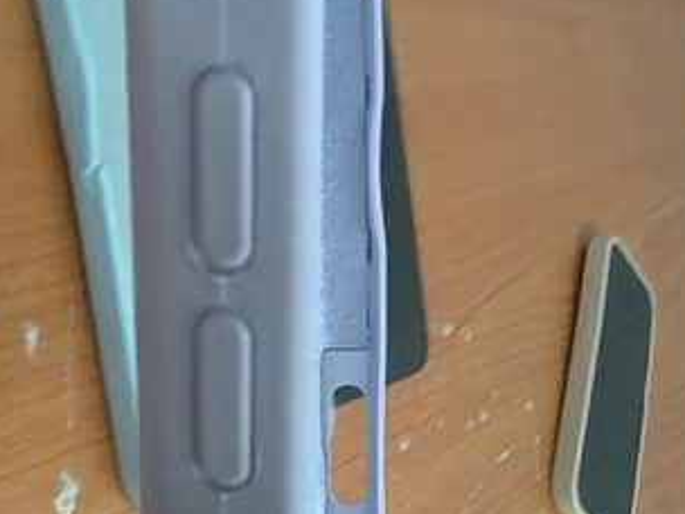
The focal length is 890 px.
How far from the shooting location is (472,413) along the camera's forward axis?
1.195 feet

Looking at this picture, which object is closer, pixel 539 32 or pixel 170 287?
pixel 170 287

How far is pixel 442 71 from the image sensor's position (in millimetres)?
375

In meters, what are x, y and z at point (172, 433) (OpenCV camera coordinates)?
(-0.010, 0.011, 0.053)

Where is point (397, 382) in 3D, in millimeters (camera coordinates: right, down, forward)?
(18, 43, 306)

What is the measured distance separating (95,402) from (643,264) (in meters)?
0.431

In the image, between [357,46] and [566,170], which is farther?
[566,170]

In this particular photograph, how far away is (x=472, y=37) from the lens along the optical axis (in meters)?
0.402

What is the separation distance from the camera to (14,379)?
18.7cm

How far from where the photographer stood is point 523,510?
15.51 inches

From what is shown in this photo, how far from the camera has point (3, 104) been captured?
19.4 cm

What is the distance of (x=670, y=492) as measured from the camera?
1.855ft

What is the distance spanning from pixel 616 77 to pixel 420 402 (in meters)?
0.305

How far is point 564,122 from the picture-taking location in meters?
0.481

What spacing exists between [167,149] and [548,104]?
0.436 m

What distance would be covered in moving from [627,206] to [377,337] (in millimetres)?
441

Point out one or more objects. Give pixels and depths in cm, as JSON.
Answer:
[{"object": "lilac case", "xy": [217, 219], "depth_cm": 5.1}]

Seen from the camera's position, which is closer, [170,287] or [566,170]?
[170,287]
